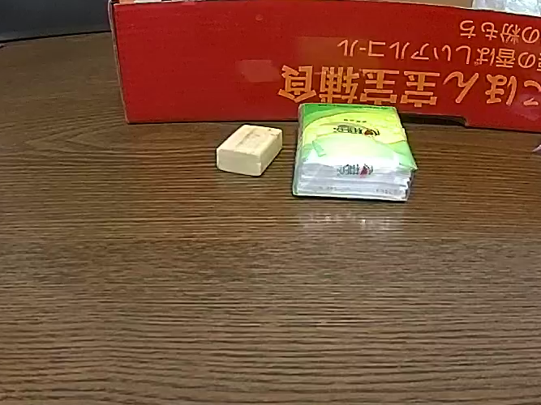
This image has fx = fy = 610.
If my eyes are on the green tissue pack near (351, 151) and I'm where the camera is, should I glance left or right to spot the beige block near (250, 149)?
Left
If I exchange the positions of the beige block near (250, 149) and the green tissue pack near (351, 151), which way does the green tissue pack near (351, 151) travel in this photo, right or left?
Left
